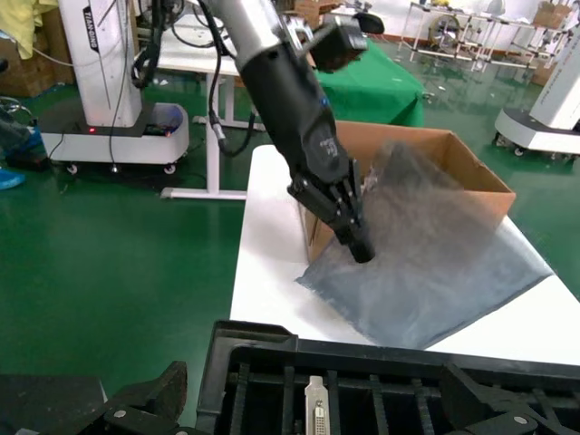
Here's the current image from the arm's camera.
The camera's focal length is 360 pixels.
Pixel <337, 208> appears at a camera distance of 352 millimetres.
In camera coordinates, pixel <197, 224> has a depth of 1750 millimetres.
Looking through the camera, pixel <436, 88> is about 4447 millimetres away.
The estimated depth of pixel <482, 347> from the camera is 516 millimetres.
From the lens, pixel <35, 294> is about 1316 millimetres away.
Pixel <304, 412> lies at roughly 301 millimetres from the camera.
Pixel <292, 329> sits 509 millimetres from the camera.
